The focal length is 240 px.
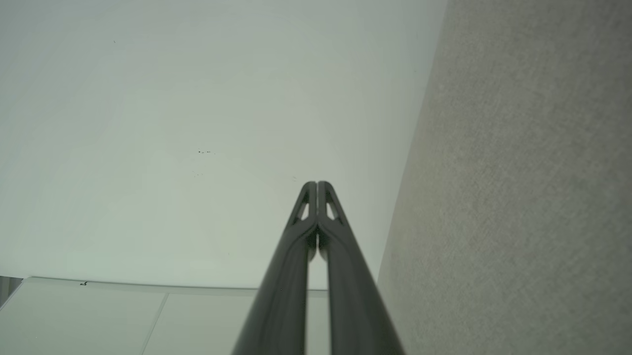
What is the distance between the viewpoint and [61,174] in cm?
71.1

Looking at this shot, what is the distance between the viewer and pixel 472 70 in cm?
21.9

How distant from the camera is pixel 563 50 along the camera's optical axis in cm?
13.2

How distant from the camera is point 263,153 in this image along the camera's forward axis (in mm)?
661

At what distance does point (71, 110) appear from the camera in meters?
0.61

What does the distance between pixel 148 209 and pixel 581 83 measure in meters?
0.97

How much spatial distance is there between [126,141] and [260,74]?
1.435 feet

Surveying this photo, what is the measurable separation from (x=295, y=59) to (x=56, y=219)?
100.8cm

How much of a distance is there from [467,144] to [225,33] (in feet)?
1.67

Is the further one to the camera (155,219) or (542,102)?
(155,219)

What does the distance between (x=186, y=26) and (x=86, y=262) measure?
1.07m

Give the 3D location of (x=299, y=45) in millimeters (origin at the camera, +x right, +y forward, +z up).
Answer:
(-34, 507, 273)

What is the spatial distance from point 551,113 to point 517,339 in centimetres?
16.1

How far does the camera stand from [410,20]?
47.3cm

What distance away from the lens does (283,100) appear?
57.6 centimetres

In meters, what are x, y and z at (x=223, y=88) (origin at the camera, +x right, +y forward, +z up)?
(-0.216, 0.566, 0.203)

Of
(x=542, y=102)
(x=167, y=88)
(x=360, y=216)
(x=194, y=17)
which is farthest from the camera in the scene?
(x=360, y=216)

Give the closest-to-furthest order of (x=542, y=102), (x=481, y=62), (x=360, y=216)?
(x=542, y=102)
(x=481, y=62)
(x=360, y=216)

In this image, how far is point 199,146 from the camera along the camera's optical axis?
65.6 cm

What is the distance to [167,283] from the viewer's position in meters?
0.96

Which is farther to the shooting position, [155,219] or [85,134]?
[155,219]

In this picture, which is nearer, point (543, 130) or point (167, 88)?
point (543, 130)

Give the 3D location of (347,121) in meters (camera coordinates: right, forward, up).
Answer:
(0.079, 0.598, 0.132)
